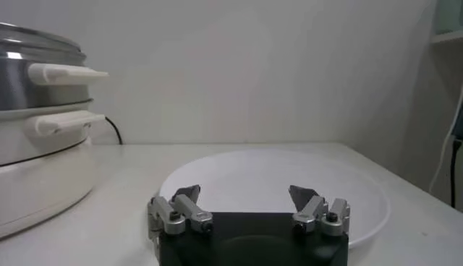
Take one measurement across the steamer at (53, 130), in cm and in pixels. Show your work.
Physical size ≈ 23.2 cm
Endpoints: (53, 34), (53, 215)
Size in the image = 215 − 34 = 181 px
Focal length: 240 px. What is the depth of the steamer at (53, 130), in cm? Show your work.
Distance = focal length × physical size / size in the image = 240 × 23.2 / 181 = 30.8 cm
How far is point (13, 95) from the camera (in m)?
0.255
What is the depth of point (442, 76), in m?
0.662
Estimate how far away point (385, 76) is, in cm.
65.9
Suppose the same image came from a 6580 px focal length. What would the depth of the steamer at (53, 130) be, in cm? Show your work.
Distance = focal length × physical size / size in the image = 6580 × 23.2 / 181 = 843.4 cm
